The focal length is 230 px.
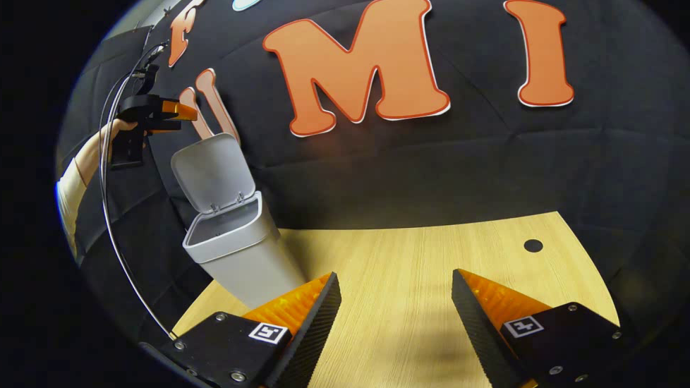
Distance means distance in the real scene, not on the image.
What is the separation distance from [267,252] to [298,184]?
0.301 metres

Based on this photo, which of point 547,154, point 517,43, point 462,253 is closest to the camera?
point 517,43

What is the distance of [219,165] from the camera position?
556 mm

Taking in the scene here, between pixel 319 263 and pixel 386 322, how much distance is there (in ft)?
1.043

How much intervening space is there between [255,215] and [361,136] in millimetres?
396

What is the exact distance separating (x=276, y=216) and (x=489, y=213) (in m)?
0.759

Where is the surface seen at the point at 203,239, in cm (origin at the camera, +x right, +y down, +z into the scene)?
(-38.6, 14.1, 51.4)

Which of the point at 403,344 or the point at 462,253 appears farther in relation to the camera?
the point at 462,253

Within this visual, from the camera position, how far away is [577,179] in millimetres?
419

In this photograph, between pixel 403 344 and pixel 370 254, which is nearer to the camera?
pixel 403 344

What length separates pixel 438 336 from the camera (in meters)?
0.375

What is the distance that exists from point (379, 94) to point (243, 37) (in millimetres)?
438

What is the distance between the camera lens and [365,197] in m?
0.680

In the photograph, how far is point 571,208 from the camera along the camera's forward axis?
48.7 cm

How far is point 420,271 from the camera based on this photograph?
57.2 centimetres

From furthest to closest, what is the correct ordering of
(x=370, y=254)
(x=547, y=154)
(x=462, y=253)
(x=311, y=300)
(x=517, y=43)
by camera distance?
(x=370, y=254) → (x=462, y=253) → (x=547, y=154) → (x=517, y=43) → (x=311, y=300)

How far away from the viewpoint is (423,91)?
0.426m

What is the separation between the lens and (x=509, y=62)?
317 millimetres

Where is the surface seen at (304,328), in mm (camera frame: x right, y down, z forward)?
(-24, 76, 94)

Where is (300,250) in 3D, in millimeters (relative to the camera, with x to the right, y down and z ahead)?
(-164, 231, 794)

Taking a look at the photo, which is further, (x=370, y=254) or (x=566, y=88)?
(x=370, y=254)

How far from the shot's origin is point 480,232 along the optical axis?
620mm

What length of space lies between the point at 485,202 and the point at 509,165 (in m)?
0.151
